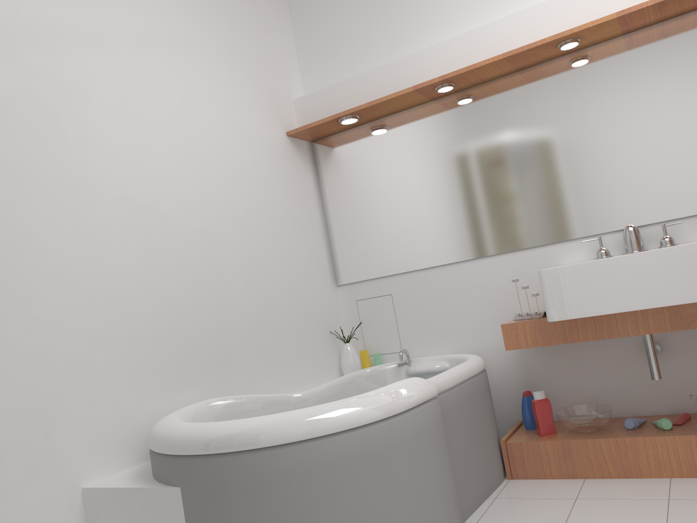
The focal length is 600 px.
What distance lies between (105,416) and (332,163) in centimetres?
202

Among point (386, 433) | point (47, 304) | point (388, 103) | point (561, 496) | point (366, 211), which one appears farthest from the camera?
point (366, 211)

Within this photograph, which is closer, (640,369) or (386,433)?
(386,433)

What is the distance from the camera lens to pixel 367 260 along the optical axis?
11.5 ft

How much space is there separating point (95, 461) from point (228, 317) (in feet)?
2.87

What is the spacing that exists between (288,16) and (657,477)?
10.3 ft

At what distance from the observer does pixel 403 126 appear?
337 cm

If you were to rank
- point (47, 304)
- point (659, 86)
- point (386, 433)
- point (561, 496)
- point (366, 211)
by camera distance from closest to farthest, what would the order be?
1. point (386, 433)
2. point (47, 304)
3. point (561, 496)
4. point (659, 86)
5. point (366, 211)

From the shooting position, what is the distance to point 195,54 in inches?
114

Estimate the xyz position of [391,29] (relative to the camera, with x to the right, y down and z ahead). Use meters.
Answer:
(0.24, -1.30, 3.40)

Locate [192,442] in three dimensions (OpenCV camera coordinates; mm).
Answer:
(-447, 517, 1727)

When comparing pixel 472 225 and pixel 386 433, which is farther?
pixel 472 225

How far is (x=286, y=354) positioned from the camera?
3.05m

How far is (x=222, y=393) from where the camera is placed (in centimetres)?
262

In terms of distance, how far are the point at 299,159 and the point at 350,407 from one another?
2.08 meters

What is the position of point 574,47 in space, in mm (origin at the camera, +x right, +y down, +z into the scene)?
(1052, -995, 2805)

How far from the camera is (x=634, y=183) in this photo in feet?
9.19

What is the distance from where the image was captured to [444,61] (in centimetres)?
310

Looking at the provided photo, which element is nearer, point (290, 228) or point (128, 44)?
point (128, 44)

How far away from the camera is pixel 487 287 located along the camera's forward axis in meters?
3.17

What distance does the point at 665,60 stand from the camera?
273 cm

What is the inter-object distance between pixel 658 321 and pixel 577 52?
4.40 feet

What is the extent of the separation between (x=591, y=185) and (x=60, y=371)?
7.91ft
